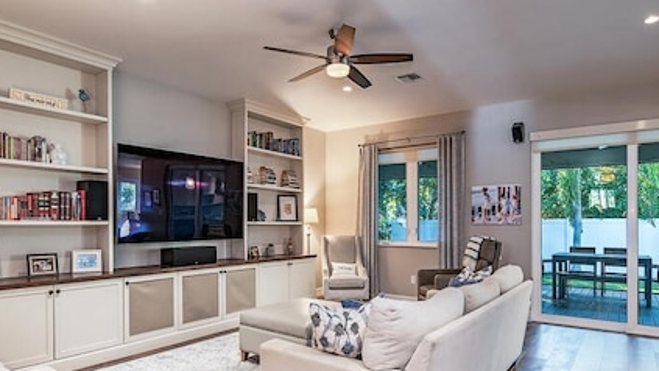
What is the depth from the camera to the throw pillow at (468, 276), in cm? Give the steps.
Edge pixels: (449, 281), (492, 271)
Real size across the view ≈ 34.2 cm
Apparent size = √((492 - 449)² + (281 - 271)²) = 44 px
Focal length ≈ 420 px
Distance = focal length × real size / apparent size = 420 × 34.2 / 44 = 326.5 cm
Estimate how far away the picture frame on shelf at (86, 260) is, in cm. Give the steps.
Edge pixels: (71, 261), (102, 261)
Real size across the view ≈ 28.7 cm
Apparent size = 102 - 71 = 31 px
Distance = focal length × real size / apparent size = 420 × 28.7 / 31 = 388.8 cm
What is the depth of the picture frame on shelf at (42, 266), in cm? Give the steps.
Edge pixels: (26, 264), (58, 264)
Real size across the view ≈ 27.6 cm
Apparent size = 58 - 26 = 32 px
Distance = focal length × real size / apparent size = 420 × 27.6 / 32 = 362.2 cm
